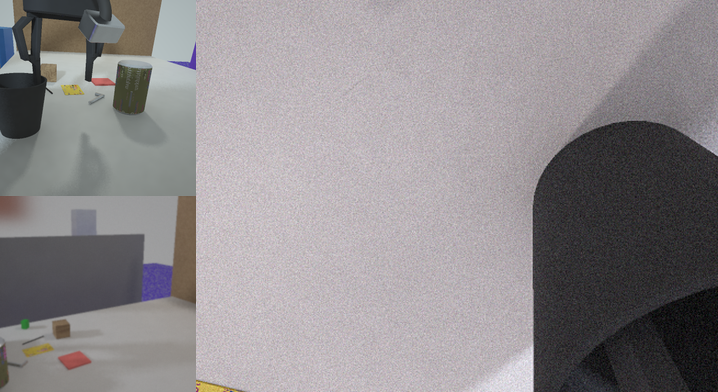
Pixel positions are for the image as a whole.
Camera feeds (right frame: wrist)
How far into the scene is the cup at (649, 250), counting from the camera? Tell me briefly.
0.113m or so.

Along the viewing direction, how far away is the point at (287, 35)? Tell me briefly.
I'd say 0.159m.

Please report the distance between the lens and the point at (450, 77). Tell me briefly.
About 0.168m from the camera.

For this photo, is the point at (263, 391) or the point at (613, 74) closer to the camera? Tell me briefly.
The point at (613, 74) is nearer the lens.

